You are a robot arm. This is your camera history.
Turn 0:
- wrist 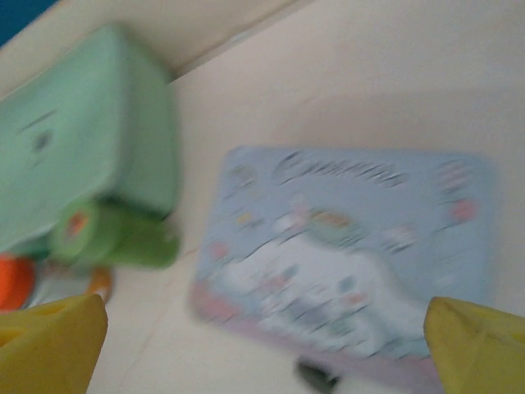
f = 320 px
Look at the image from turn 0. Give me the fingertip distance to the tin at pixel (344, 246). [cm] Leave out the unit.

10.6

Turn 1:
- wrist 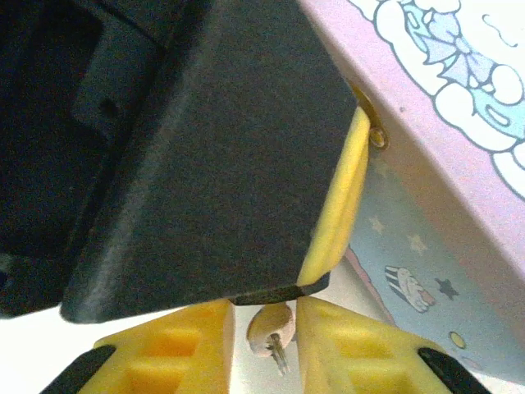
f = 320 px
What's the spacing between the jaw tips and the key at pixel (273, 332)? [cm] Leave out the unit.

0.6

